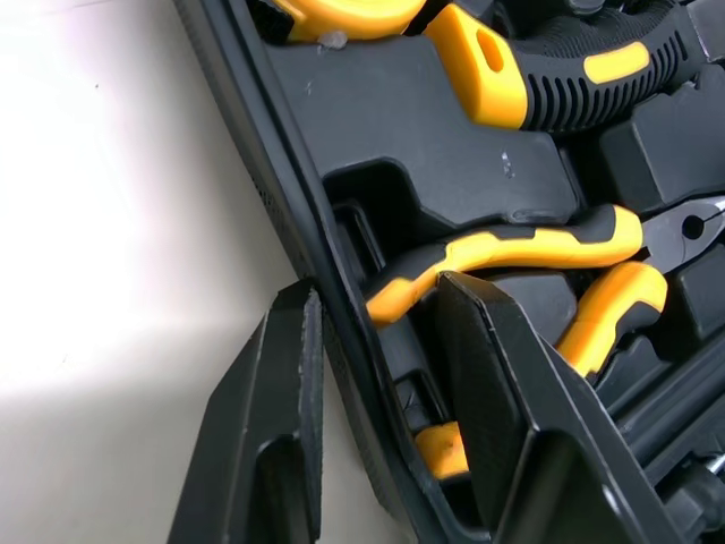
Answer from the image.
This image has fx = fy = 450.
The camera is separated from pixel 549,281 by 12 cm.
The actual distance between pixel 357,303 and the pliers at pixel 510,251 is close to 4 cm.
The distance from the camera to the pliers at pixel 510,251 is 11 cm.
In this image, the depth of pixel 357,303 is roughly 9 cm.
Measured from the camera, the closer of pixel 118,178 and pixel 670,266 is pixel 118,178.
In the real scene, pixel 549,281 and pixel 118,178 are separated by 11 cm, point to point.
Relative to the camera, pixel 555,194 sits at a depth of 12 cm.
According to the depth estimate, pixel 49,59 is 11 cm from the camera.
